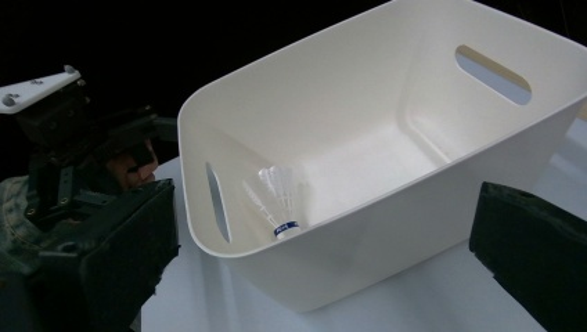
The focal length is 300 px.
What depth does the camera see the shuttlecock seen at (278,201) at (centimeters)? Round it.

32 centimeters

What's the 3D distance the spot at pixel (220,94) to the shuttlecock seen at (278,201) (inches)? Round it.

5 inches

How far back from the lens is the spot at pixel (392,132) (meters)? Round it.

0.37 meters

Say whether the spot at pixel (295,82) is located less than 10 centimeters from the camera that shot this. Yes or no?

No

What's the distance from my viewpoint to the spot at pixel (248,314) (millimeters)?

282 millimeters

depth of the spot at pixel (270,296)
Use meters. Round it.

0.22 meters

